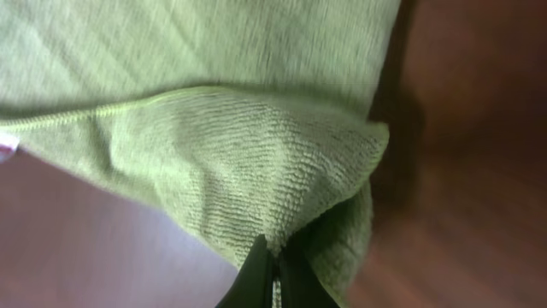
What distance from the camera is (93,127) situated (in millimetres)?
165

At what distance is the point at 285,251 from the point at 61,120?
16.7 cm

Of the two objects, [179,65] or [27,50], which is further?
[27,50]

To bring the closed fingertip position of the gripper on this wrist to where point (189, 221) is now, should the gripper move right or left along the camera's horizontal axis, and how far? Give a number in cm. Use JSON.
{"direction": "left", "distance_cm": 4.3}

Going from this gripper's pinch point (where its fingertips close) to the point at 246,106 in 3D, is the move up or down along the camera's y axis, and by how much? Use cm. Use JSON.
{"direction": "up", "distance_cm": 5.7}

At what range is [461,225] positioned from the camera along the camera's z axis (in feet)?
0.409

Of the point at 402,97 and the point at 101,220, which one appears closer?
the point at 402,97

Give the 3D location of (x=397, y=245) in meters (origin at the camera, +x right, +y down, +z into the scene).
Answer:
(0.062, 0.045, 0.135)

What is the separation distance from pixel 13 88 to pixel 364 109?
0.217m

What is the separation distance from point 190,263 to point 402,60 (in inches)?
6.38

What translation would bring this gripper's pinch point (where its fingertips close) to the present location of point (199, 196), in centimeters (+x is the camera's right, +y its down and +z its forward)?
(-3.7, -1.2, 5.1)

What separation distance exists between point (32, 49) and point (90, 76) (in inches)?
1.81

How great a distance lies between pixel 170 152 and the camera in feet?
0.493

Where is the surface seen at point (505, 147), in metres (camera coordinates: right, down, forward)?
(0.097, -0.002, 0.113)

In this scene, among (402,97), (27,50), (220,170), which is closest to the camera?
(402,97)

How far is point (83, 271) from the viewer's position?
8.08 inches

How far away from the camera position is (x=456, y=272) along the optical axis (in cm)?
13.0

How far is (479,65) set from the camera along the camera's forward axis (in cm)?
11.0

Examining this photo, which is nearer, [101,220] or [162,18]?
[162,18]

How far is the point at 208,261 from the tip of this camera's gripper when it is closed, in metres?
0.089

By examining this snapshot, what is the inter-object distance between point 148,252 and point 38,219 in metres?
0.098

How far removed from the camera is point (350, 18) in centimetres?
12.0

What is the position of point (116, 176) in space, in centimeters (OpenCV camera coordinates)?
(-9.2, 1.4, 16.4)

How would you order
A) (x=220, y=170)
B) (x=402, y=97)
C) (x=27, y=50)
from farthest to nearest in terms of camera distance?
(x=27, y=50)
(x=220, y=170)
(x=402, y=97)

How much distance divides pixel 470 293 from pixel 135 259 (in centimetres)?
19.5

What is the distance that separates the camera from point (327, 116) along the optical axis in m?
0.122

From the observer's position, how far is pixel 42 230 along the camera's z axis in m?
0.207
